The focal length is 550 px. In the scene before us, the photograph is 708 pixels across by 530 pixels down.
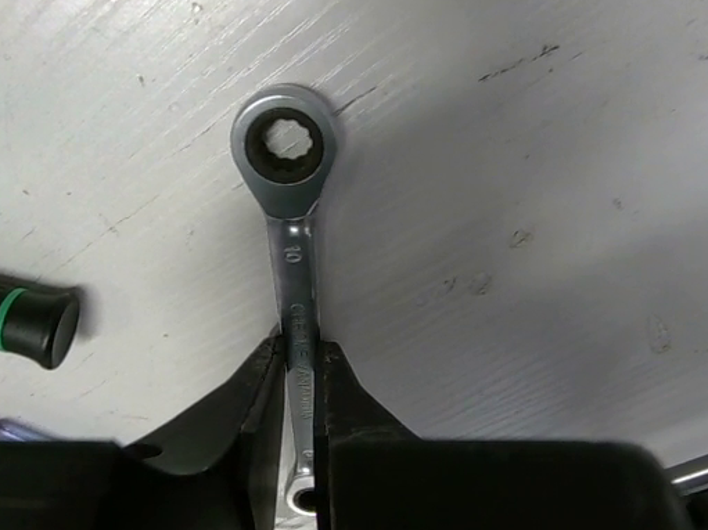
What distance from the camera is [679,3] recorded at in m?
0.105

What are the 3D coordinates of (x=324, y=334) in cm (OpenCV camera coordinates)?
(-0.8, 1.9, 14.5)

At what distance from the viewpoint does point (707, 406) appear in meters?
0.162

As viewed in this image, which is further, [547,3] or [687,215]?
[687,215]

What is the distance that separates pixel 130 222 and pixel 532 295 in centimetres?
10.0

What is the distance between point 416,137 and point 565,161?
0.033 meters

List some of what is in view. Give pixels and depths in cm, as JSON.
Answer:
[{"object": "wrench", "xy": [295, 252], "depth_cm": 12.6}]

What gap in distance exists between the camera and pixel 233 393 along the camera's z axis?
100 mm

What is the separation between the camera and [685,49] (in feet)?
0.359

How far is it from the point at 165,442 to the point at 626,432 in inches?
5.73

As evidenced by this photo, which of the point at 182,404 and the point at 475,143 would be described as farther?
the point at 182,404

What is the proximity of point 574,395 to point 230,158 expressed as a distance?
0.116m

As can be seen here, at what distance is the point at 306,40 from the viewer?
107 millimetres

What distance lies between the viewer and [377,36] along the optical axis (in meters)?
0.107

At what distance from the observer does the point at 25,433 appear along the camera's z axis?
0.530 feet

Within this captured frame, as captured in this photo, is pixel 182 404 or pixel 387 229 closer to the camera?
pixel 387 229

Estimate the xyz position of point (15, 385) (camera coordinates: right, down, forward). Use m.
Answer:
(-0.101, 0.036, 0.153)

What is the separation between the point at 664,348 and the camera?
150mm
